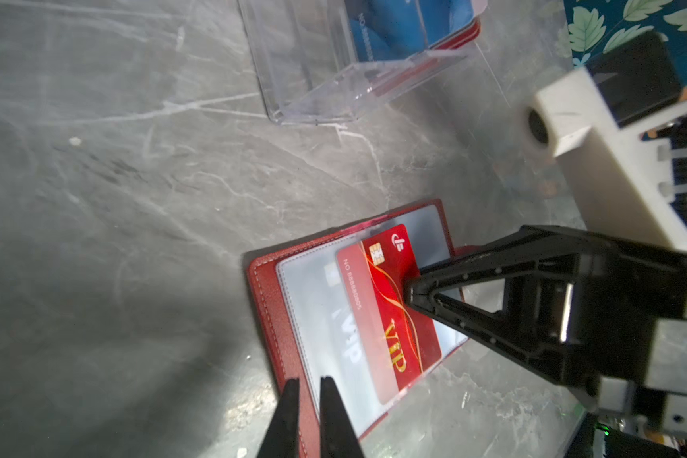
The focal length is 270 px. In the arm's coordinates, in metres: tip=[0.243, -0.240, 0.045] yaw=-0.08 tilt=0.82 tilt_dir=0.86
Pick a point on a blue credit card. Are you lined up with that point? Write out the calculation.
Blue credit card: pixel (400, 24)
Spot straight below the gripper: (266, 366)
Gap right in the image ≈ 0.046 m
Gap up in the image ≈ 0.158 m
Image right, in the arm's axes = (cos(yaw), sin(yaw)) = (cos(-0.08), sin(-0.08)) = (0.997, -0.080)
Image up, in the arm's axes = (-sin(yaw), cos(yaw)) = (0.080, 0.997)
Move = gap right * image right + gap up * image up = 0.046 * (0.997, -0.080) + 0.158 * (0.080, 0.997) = (0.059, 0.154) m
Target = tip + move = (0.243, -0.240) + (0.059, 0.154) = (0.302, -0.086) m
Length of the move = sqrt(0.059^2 + 0.154^2) = 0.165 m
Lined up (within 0.02 m)? 0.165 >= 0.02, so no
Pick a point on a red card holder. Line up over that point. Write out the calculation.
Red card holder: pixel (263, 288)
Spot straight below the gripper: (266, 366)
Gap right in the image ≈ -0.005 m
Gap up in the image ≈ 0.035 m
Image right, in the arm's axes = (cos(yaw), sin(yaw)) = (cos(-0.08), sin(-0.08)) = (0.997, -0.080)
Image up, in the arm's axes = (-sin(yaw), cos(yaw)) = (0.080, 0.997)
Move = gap right * image right + gap up * image up = -0.005 * (0.997, -0.080) + 0.035 * (0.080, 0.997) = (-0.002, 0.035) m
Target = tip + move = (0.243, -0.240) + (-0.002, 0.035) = (0.241, -0.205) m
Length of the move = sqrt((-0.002)^2 + 0.035^2) = 0.035 m
Lined up before moving (within 0.02 m)? 0.035 >= 0.02, so no
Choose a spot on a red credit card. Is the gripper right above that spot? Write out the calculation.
Red credit card: pixel (387, 314)
Spot straight below the gripper: (266, 366)
Gap right in the image ≈ 0.077 m
Gap up in the image ≈ 0.019 m
Image right, in the arm's axes = (cos(yaw), sin(yaw)) = (cos(-0.08), sin(-0.08)) = (0.997, -0.080)
Image up, in the arm's axes = (-sin(yaw), cos(yaw)) = (0.080, 0.997)
Move = gap right * image right + gap up * image up = 0.077 * (0.997, -0.080) + 0.019 * (0.080, 0.997) = (0.078, 0.013) m
Target = tip + move = (0.243, -0.240) + (0.078, 0.013) = (0.321, -0.227) m
Length of the move = sqrt(0.078^2 + 0.013^2) = 0.079 m
Lined up (within 0.02 m)? 0.079 >= 0.02, so no
